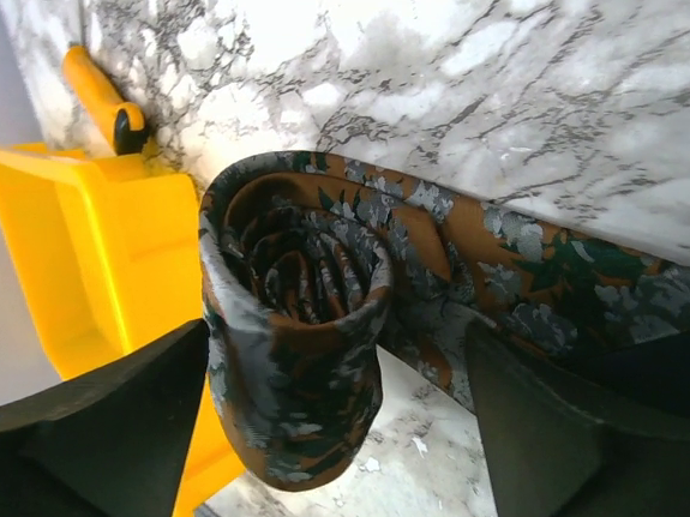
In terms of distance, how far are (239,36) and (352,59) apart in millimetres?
71

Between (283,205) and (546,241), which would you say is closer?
(546,241)

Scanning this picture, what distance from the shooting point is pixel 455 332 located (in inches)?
5.99

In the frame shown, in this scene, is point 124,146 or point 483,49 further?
point 124,146

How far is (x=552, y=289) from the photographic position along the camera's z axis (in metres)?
0.124

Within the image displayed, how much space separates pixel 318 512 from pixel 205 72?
0.258 m

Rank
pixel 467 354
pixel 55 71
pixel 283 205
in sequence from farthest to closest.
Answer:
pixel 55 71
pixel 283 205
pixel 467 354

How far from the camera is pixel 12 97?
0.541m

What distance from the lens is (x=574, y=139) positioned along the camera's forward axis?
0.380ft

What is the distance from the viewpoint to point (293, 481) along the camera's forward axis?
146 millimetres

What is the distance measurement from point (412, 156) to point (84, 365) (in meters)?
0.506

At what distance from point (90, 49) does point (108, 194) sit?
17.7cm

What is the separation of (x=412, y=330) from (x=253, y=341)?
0.065 m

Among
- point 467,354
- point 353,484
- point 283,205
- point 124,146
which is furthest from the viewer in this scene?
point 124,146

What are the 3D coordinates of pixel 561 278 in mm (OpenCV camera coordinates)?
(57, 5, 121)

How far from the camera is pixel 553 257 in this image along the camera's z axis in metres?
0.121

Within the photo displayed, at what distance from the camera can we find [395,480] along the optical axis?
214 mm

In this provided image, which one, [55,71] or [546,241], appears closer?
[546,241]

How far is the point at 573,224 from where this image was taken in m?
0.122

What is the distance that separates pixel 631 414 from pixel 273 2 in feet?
0.600

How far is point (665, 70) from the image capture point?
98 mm

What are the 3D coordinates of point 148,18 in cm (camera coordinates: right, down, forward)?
(-10.9, -13.3, 26.5)

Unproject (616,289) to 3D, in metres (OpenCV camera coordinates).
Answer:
(0.066, 0.008, 0.111)
